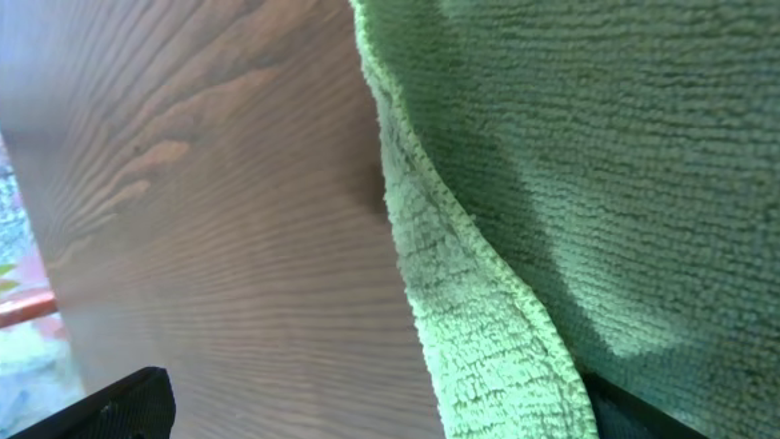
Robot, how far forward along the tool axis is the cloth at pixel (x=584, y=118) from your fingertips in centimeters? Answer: 1 cm
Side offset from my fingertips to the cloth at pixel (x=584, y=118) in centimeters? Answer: 4 cm right
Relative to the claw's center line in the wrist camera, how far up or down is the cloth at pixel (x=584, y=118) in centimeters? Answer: 6 cm up
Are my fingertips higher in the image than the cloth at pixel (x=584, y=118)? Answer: no
